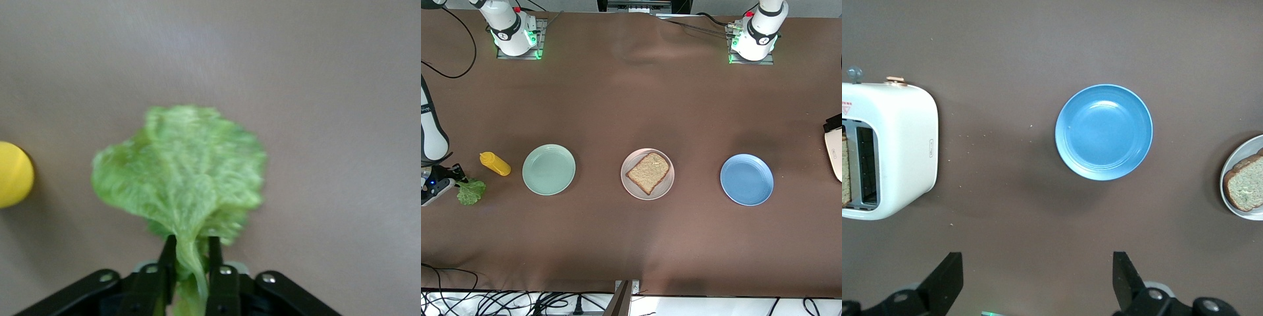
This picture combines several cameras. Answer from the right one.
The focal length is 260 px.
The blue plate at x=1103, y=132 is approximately 198 millimetres in width.
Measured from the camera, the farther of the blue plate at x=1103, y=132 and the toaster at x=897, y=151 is the blue plate.
